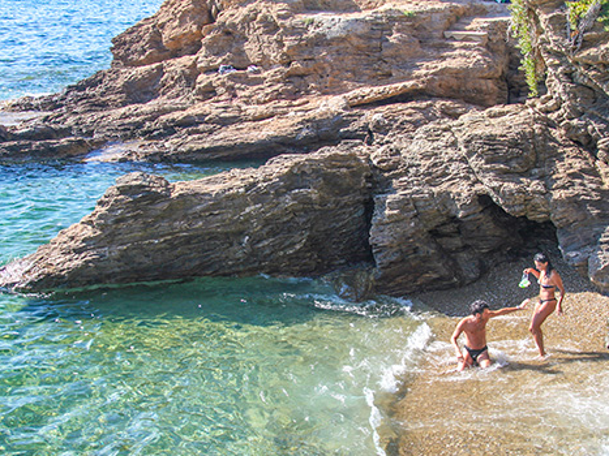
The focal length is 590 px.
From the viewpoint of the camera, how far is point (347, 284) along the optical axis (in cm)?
1185

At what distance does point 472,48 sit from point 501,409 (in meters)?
15.5

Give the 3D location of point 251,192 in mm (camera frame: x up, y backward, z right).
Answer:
(739, -12064, -1100)

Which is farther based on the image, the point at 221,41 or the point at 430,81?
the point at 221,41

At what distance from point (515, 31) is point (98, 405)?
10.8m

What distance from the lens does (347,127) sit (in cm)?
1973

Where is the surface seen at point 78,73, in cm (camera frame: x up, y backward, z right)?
(961, -3658, -1402)

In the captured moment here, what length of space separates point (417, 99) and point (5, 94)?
24034 mm

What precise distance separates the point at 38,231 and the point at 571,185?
41.4 ft

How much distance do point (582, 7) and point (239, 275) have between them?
8216mm

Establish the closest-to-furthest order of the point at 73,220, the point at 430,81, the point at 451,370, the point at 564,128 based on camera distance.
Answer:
1. the point at 451,370
2. the point at 564,128
3. the point at 73,220
4. the point at 430,81

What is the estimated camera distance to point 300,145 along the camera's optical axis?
20.1 meters

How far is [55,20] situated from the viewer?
51919mm

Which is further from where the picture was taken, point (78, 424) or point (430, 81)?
point (430, 81)

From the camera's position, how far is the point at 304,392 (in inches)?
353

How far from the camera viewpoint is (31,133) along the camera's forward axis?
22797mm

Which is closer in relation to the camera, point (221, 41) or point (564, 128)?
point (564, 128)

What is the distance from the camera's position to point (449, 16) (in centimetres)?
2160

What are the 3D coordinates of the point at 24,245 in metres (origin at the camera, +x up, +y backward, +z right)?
(-0.43, -14.28, -6.79)

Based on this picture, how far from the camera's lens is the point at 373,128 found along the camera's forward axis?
61.8 ft

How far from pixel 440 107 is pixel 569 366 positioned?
40.6 ft

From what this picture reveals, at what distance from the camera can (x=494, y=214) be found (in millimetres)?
11610

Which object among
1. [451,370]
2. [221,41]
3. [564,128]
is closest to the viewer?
[451,370]
